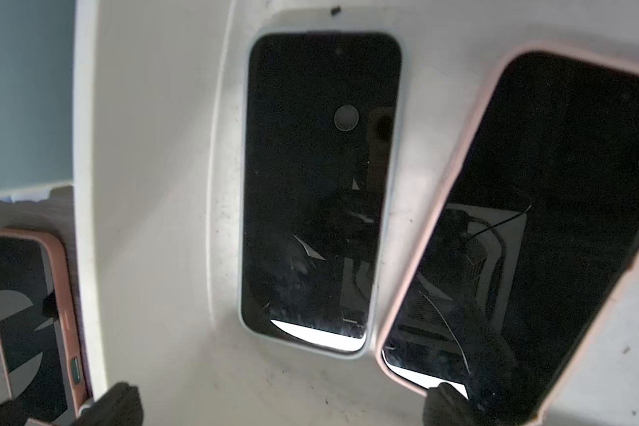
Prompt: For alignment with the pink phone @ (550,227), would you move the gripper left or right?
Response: right

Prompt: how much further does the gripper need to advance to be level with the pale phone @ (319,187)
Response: Something like 8.7 centimetres.

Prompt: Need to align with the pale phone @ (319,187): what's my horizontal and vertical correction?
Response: 1.1 centimetres right and 2.3 centimetres up should do it.

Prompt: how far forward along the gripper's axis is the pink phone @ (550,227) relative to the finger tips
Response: Close to 5.7 centimetres.

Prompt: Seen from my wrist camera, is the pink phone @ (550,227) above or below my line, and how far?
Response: 2.0 centimetres up in the wrist view.

